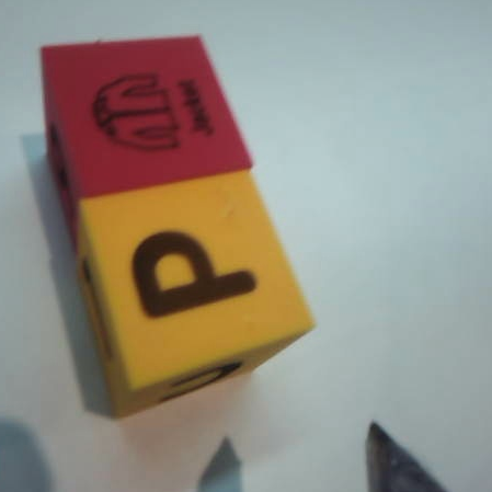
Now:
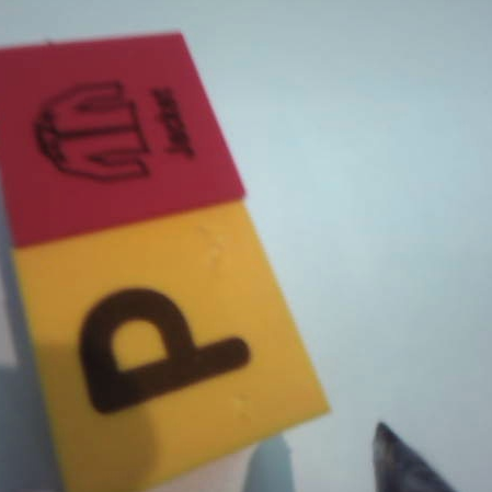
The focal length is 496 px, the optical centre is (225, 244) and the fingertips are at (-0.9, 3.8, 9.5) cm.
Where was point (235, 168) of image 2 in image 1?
[244, 144]
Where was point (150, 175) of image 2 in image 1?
[180, 147]
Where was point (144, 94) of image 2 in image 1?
[173, 85]
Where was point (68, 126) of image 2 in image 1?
[118, 107]
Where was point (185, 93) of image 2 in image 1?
[205, 85]
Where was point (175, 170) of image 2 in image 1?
[199, 144]
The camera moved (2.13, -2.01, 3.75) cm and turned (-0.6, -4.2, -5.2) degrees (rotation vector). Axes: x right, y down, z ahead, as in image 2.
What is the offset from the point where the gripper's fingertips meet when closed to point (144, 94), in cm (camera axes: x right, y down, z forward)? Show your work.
Match in image 1: (173, 85)
Lens distortion: small
Corrected for the turn = (173, 85) rotated by (0.6, 4.2, 5.2) degrees = (224, 77)
Shift in x = 224 - 144 = 80 px
Pixels from centre = 224 - 225 = -1 px
Depth = (focal length * move right - pixels from centre * move ahead) / shift = (496 * 2.13 - (-1) * 3.75) / 80 = (1056.48 - (-3.75)) / 80 = 1060.23 / 80 = 13.3 cm
Right of the camera = (x - centre x) * depth / focal length = (144 - 225) * 13.3 / 496 = -2.2 cm
Down from the camera = (y - centre y) * depth / focal length = (94 - 244) * 13.3 / 496 = -4.0 cm
From the fingertips = (right, down, depth) - fingertips = (-2.2, -4.0, 13.3) - (-0.9, 3.8, 9.5) = (-1.3, -7.8, 3.8) cm
Is that point where the fingertips would close? no
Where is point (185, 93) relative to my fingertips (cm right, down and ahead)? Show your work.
Match in image 1: (205, 85)
Lens distortion: small
Corrected for the turn = (205, 85) rotated by (0.6, 4.2, 5.2) degrees = (256, 80)
Shift in x = 256 - 185 = 71 px
Pixels from centre = 256 - 225 = 31 px
Depth = (focal length * move right - pixels from centre * move ahead) / shift = (496 * 2.13 - 31 * 3.75) / 71 = (1056.48 - 116.25) / 71 = 940.23 / 71 = 13.2 cm
Right of the camera = (x - centre x) * depth / focal length = (185 - 225) * 13.2 / 496 = -1.1 cm
Down from the camera = (y - centre y) * depth / focal length = (93 - 244) * 13.2 / 496 = -4.0 cm
From the fingertips = (right, down, depth) - fingertips = (-1.1, -4.0, 13.2) - (-0.9, 3.8, 9.5) = (-0.2, -7.8, 3.7) cm
Is that point where the fingertips would close? no
